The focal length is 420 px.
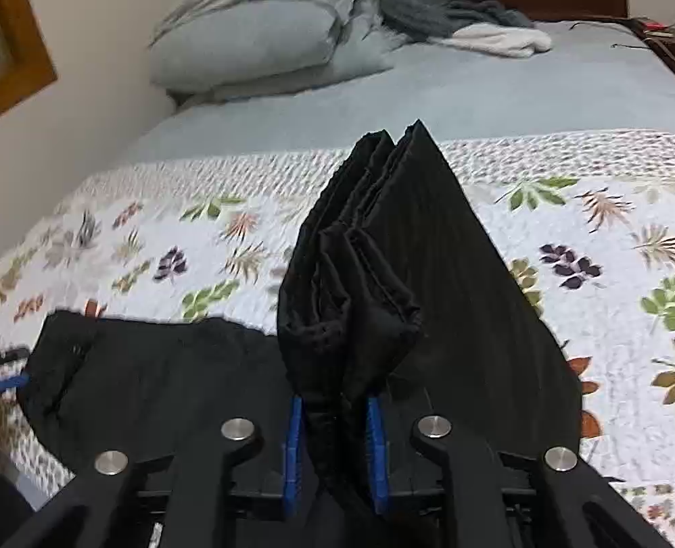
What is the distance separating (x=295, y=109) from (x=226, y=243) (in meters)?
0.57

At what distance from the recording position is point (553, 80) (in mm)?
876

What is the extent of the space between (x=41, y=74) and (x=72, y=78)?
159 mm

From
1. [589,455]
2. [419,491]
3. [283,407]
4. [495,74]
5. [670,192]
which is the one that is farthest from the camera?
[495,74]

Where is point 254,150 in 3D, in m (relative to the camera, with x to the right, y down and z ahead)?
(-0.200, -0.297, 0.954)

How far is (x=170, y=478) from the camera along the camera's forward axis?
0.07 meters

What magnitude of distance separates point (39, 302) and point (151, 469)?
79.5 cm

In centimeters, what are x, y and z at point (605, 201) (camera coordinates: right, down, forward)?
(39.4, -10.0, 50.8)

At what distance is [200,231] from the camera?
73.8cm

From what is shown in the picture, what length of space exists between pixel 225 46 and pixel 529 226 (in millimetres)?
1053

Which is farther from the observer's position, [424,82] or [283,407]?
[424,82]

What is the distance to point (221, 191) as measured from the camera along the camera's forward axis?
2.751ft

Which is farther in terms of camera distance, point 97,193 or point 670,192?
point 97,193

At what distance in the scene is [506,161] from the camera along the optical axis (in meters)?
0.66

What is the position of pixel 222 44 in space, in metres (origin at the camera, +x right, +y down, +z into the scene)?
(-0.356, -0.703, 1.102)

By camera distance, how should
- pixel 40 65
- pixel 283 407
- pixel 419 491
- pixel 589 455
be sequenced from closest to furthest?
pixel 419 491 → pixel 283 407 → pixel 589 455 → pixel 40 65

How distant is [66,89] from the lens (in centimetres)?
140.6

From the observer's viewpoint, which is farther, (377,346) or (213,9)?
(213,9)

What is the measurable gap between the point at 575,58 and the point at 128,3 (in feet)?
6.34

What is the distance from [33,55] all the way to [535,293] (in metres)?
1.94

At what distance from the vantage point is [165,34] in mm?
1166

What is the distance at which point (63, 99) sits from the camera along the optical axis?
140.5 cm

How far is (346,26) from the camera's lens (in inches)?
43.95
